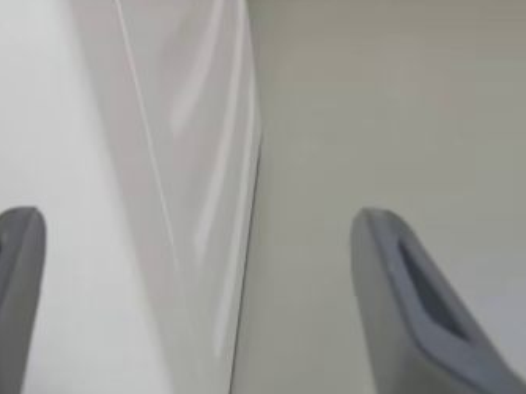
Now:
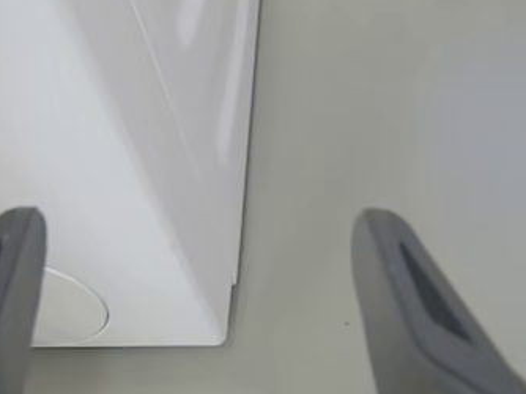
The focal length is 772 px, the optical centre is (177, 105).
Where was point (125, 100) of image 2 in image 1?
[159, 301]
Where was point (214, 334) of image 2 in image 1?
out of view
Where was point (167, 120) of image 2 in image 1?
[183, 316]
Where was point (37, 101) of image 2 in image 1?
[94, 298]
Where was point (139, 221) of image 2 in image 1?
out of view
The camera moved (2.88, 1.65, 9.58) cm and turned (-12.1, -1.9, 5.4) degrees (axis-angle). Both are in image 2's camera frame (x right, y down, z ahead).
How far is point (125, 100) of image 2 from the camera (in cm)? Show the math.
In image 1: (159, 301)
Lens distortion: small
Without the rotation = (159, 301) rotated by (12.1, 1.9, -5.4) degrees = (195, 134)
Parallax in x = 195 - 125 = 70 px
Pixels from centre = 195 - 177 = 18 px
Depth = (focal length * move right - pixels from centre * move ahead) / parallax = (772 * 2.88 - 18 * 9.58) / 70 = (2223.36 - 172.44) / 70 = 2050.92 / 70 = 29.3 cm
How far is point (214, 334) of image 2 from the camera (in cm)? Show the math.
In image 1: out of view, so can't triangulate
Estimated depth ~ 41.7 cm
